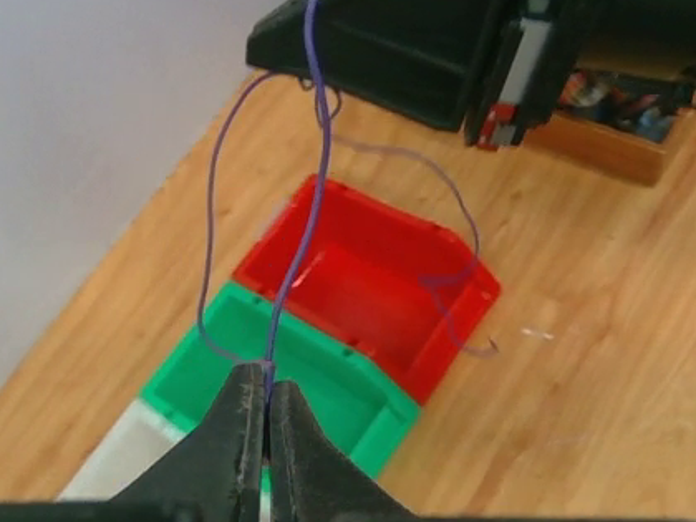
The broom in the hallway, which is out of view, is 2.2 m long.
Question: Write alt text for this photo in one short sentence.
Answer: Open red and green plastic bins sit side by side on a wooden surface.

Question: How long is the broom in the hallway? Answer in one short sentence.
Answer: The broom in the hallway is 2.2 m long.

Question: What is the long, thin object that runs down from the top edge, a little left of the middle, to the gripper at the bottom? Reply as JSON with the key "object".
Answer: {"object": "purple cord"}

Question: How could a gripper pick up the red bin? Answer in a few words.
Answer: Pinch its rim and lift gently.

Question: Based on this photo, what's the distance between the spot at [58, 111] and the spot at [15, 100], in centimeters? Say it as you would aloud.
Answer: five centimetres

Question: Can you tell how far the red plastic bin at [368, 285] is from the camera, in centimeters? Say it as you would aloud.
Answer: sixty-four centimetres

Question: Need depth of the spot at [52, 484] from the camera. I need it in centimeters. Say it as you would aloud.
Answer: sixty centimetres

